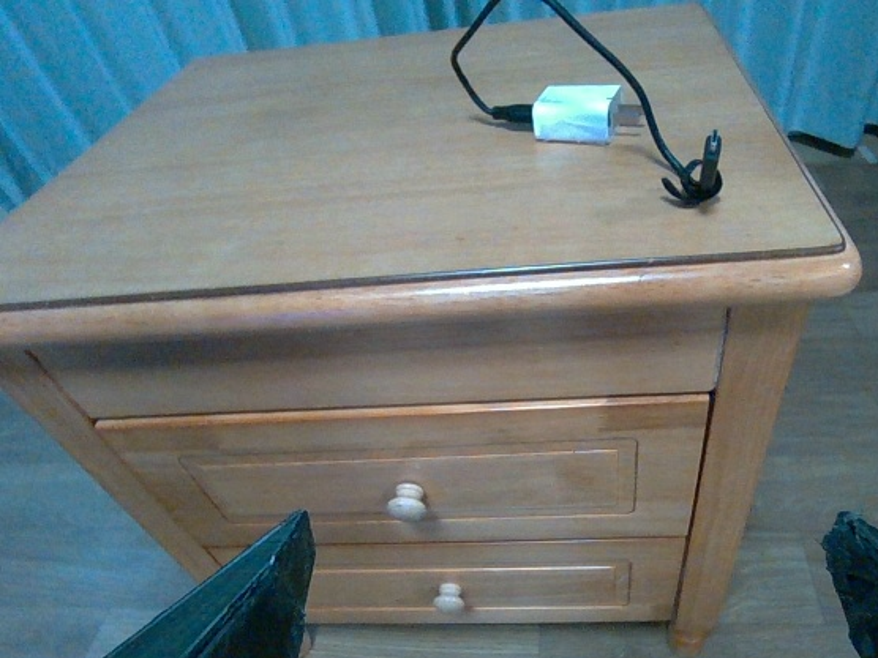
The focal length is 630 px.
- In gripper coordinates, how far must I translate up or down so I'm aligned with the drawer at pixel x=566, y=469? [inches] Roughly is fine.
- The up/down move of the end effector in its own frame that lines it up with the drawer at pixel x=566, y=469 is 7 inches down.
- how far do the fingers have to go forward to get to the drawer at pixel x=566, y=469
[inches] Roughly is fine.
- 9 inches.
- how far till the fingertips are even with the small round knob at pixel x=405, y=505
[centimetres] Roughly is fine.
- 23 centimetres.
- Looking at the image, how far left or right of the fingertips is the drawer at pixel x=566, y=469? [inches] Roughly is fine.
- 1 inch to the right.
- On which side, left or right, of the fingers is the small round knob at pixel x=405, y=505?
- Left.
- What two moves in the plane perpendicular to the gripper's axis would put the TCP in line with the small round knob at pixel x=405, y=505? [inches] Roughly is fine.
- You'd move 3 inches to the left and 8 inches down.
